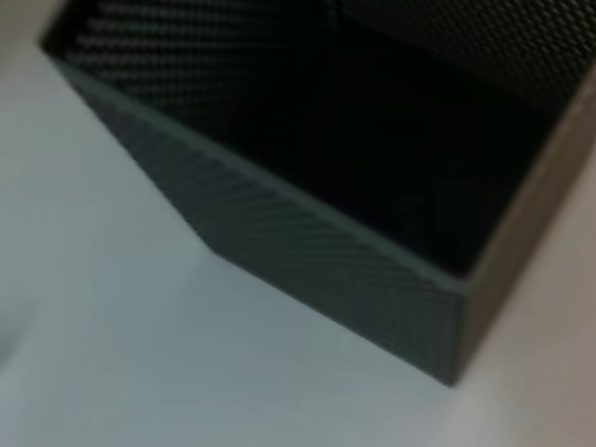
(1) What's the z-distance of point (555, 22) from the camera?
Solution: approx. 20 centimeters
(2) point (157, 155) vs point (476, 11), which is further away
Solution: point (476, 11)
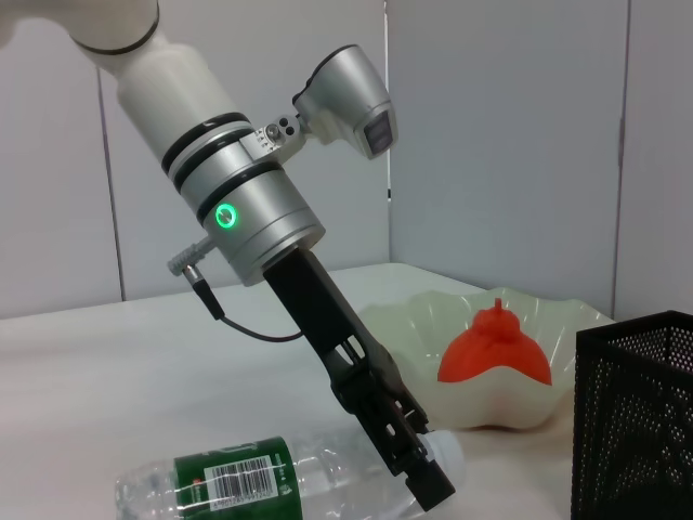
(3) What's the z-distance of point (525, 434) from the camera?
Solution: approx. 46 centimeters
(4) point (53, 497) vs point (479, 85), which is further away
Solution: point (479, 85)
